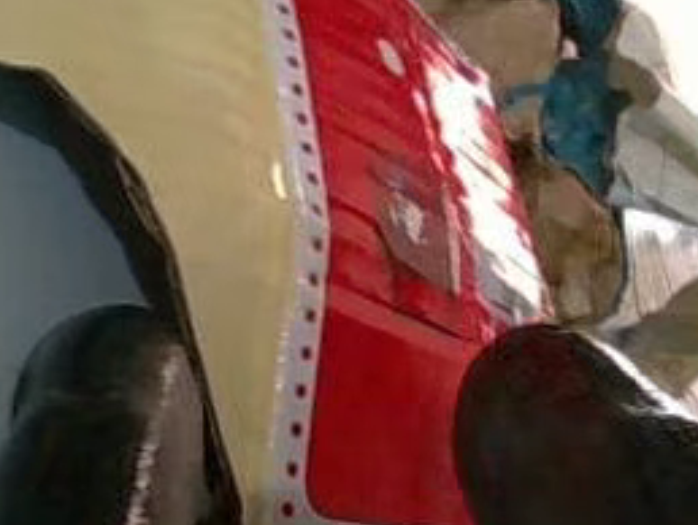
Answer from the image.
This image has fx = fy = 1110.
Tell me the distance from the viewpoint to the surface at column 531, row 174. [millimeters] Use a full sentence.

The surface at column 531, row 174 has a depth from the camera of 217 millimeters.

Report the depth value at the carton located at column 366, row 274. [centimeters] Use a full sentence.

The estimated depth of the carton located at column 366, row 274 from the camera is 12.8 centimeters.

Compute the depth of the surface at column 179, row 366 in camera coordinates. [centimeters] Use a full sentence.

Along the camera's viewing axis, the surface at column 179, row 366 is 8.7 centimeters out.

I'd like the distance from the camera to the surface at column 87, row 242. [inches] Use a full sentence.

The surface at column 87, row 242 appears at a camera distance of 4.8 inches.

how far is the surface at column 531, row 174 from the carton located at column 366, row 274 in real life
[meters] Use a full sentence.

Taking depth into account, the carton located at column 366, row 274 and the surface at column 531, row 174 are 0.096 meters apart.

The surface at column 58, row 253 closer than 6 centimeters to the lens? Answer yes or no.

No.

